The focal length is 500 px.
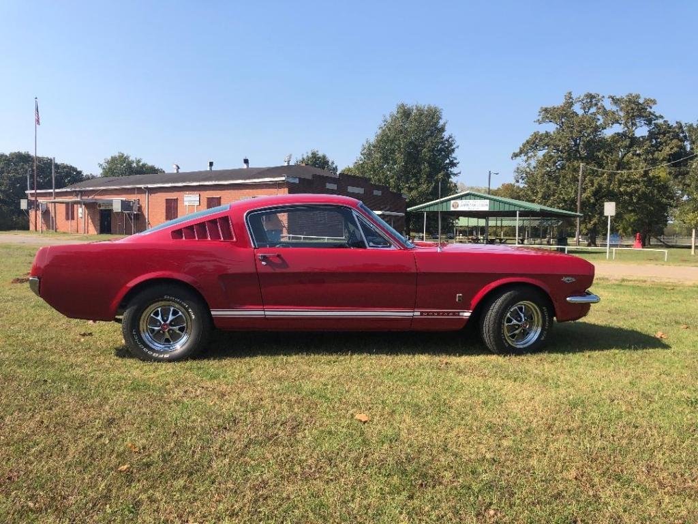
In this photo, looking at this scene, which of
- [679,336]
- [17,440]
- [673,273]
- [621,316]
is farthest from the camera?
[673,273]

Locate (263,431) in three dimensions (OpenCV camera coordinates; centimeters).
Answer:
(-51, 102, 298)

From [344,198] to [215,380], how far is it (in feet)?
6.69

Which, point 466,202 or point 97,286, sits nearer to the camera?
point 97,286

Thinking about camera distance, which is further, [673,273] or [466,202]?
[466,202]

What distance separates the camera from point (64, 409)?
3.26 meters

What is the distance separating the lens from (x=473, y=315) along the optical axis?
191 inches

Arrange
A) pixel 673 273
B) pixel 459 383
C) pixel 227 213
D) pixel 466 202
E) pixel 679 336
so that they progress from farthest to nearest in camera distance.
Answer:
pixel 466 202
pixel 673 273
pixel 679 336
pixel 227 213
pixel 459 383

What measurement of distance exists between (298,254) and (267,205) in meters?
0.58

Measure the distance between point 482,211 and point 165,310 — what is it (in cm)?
2641

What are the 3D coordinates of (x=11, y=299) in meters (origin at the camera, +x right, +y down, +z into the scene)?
(-4.87, 0.54, 7.18)

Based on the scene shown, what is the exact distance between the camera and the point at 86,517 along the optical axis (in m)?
2.14

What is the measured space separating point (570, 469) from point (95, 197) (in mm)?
49378

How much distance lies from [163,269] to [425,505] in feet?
10.1

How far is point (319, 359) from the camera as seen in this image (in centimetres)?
449

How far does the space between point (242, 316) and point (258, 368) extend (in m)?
0.51

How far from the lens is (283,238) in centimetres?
456

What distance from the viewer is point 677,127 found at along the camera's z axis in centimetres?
5338

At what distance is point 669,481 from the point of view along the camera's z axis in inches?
98.3

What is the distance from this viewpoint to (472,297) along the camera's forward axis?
182 inches

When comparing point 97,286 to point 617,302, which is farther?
point 617,302

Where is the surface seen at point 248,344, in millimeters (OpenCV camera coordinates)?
(-1025, 844, 5070)

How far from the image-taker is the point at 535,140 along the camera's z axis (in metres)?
48.8
